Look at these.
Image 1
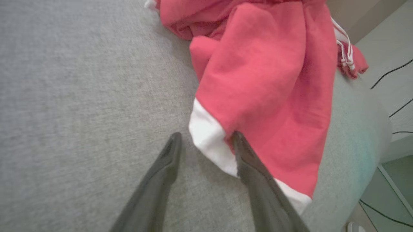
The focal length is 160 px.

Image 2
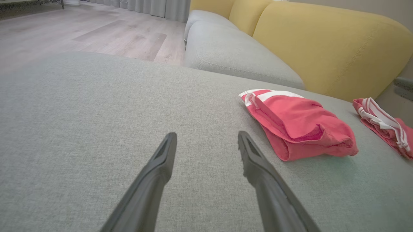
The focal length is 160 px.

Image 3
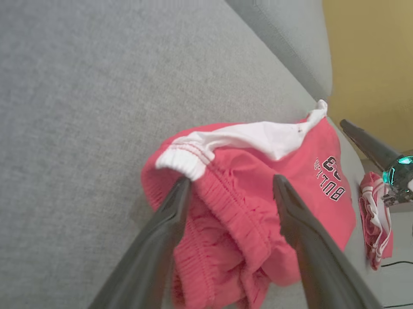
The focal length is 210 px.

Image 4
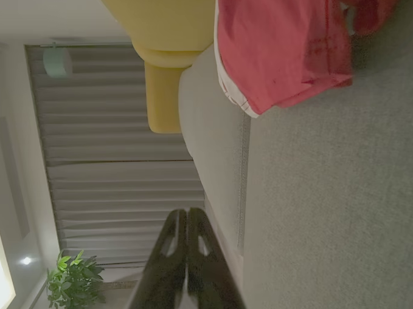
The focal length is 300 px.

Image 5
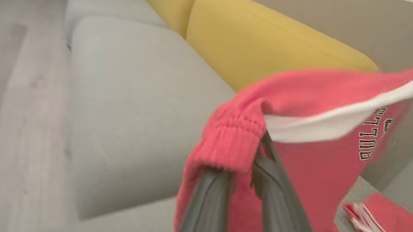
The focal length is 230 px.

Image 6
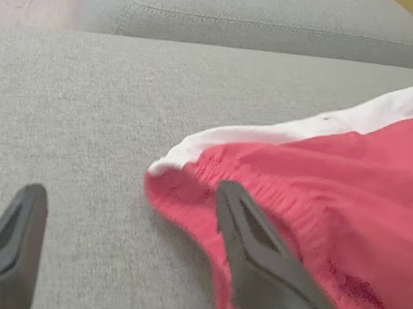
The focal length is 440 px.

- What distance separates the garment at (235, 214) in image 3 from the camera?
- approx. 4.3 inches
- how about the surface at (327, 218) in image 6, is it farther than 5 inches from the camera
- yes
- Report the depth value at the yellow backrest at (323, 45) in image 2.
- approx. 29.0 inches
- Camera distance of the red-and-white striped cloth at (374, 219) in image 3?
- approx. 14.9 inches
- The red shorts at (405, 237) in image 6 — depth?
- approx. 8.0 inches
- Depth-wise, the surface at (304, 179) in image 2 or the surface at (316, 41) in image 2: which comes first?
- the surface at (304, 179) in image 2
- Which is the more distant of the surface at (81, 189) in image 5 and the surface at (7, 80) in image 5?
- the surface at (7, 80) in image 5
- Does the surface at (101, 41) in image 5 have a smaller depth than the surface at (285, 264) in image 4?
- no
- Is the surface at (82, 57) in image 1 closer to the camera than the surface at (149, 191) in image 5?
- yes
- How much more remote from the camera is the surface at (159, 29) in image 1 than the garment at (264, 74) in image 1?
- approx. 2.3 inches
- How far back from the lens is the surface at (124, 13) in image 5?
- approx. 60.3 inches
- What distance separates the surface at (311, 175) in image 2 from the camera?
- approx. 8.9 inches
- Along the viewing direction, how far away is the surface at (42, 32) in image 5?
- approx. 71.2 inches
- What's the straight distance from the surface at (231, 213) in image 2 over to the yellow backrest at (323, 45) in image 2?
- approx. 36.0 inches
